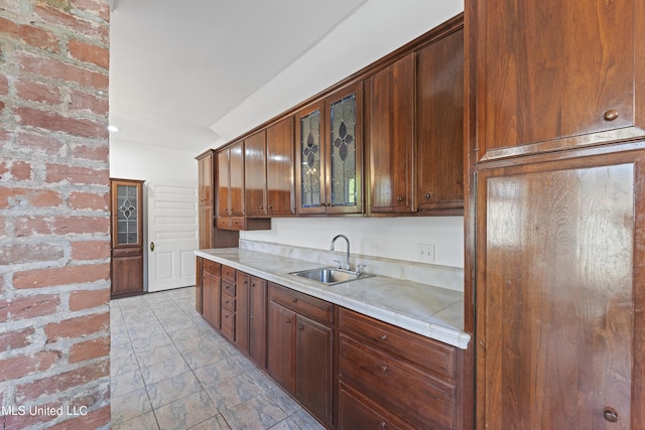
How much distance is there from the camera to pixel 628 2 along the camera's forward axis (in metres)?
0.76

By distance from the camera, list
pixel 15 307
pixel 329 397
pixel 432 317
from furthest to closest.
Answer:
pixel 329 397 > pixel 432 317 > pixel 15 307

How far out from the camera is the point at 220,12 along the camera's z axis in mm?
1896

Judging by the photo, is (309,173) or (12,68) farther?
(309,173)

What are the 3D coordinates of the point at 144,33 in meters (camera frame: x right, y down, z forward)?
(-1.36, -1.39, 2.12)

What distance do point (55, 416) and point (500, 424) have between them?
1.42 m

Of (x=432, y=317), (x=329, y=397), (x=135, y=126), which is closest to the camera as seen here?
(x=432, y=317)

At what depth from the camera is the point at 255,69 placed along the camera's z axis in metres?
2.65

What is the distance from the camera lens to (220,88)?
3.00 meters

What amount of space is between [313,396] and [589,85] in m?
2.08

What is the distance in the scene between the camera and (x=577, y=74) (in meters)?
0.85

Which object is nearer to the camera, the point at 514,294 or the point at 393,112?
the point at 514,294

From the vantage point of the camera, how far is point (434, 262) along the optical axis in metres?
1.90

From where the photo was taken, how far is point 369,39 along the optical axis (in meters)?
1.97

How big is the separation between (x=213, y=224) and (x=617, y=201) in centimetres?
398

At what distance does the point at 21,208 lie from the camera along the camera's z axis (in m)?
0.74

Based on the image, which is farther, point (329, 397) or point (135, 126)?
point (135, 126)

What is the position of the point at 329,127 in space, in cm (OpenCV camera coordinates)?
(5, -70, 221)

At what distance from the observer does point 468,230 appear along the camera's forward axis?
1.12 metres

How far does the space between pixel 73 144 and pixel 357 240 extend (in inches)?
78.4

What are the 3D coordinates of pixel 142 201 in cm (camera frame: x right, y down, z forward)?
(-316, -23, 488)

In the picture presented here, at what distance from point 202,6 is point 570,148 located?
219cm

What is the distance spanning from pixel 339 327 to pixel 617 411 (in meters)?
1.16
